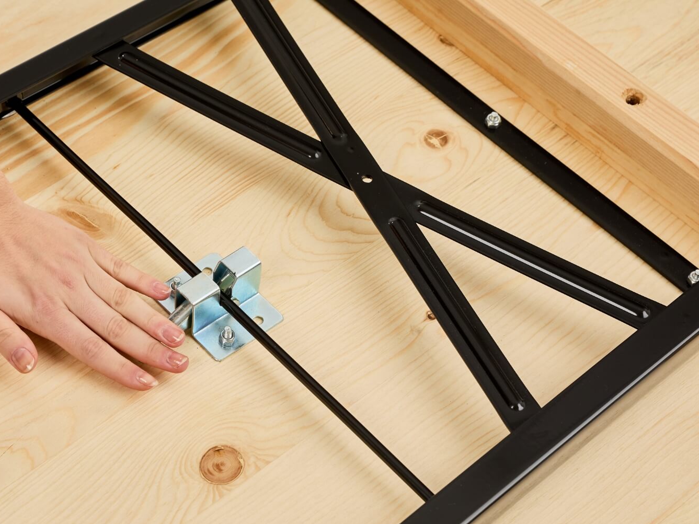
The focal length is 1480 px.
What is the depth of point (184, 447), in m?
0.831
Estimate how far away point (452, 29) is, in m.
1.017
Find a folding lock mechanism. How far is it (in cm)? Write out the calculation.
Pixel: (207, 306)
Edges: (180, 326), (260, 276)
Size in pixels = √((260 - 180)² + (326 - 276)²) = 94 px
Physical size ≈ 5.5 cm
Depth = focal length · physical size / size in pixels = 1480 · 5.5 / 94 = 86.6 cm
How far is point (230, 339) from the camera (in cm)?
87.0
